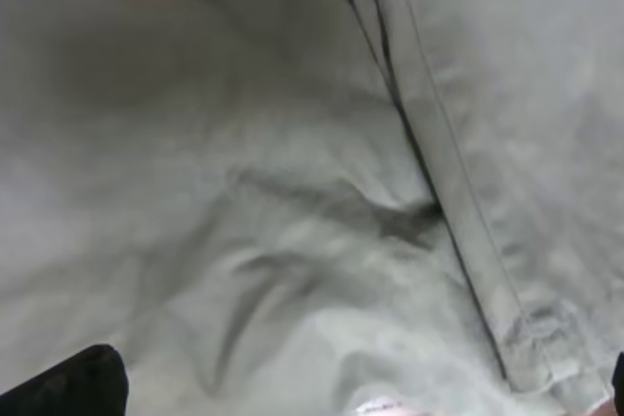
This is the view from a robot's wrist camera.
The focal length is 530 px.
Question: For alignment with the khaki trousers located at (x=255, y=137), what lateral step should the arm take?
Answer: left by 4.2 centimeters

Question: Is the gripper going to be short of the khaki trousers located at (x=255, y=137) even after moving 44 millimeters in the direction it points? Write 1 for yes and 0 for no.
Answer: 1

